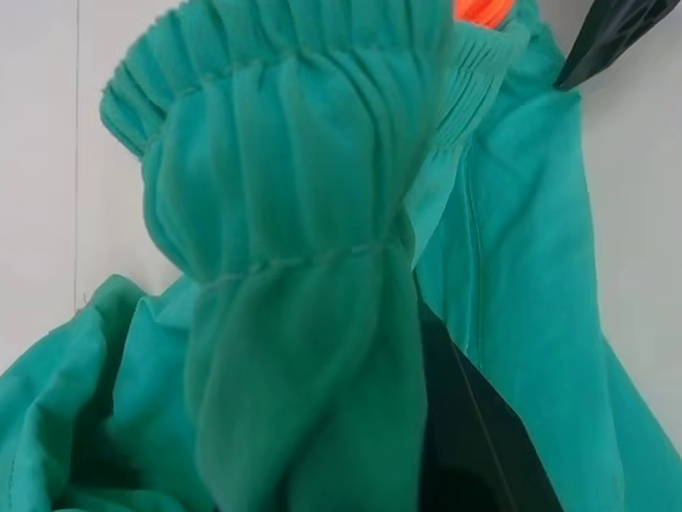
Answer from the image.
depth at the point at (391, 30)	0.064m.
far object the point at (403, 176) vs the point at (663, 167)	The point at (663, 167).
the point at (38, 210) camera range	0.280m.
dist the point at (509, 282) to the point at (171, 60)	0.143m.
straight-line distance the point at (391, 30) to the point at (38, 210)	0.275m.
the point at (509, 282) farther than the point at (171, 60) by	0.117m.
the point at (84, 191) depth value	0.276m.
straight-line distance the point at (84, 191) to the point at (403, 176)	0.257m.
